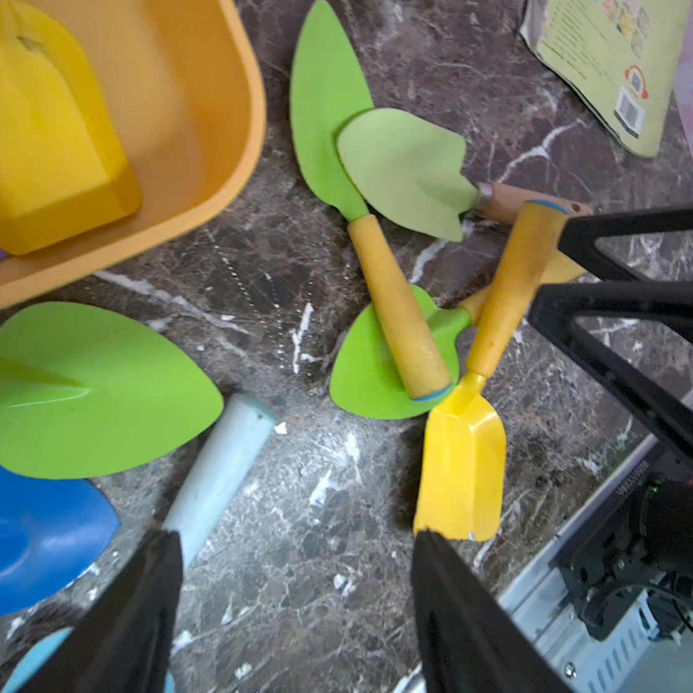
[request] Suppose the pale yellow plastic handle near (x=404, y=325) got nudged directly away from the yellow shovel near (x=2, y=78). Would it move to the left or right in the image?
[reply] right
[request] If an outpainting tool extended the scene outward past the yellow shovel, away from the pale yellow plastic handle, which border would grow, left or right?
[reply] left
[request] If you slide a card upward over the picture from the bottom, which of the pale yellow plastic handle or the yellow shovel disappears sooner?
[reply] the pale yellow plastic handle
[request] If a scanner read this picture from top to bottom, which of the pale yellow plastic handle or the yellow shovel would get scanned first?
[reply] the yellow shovel
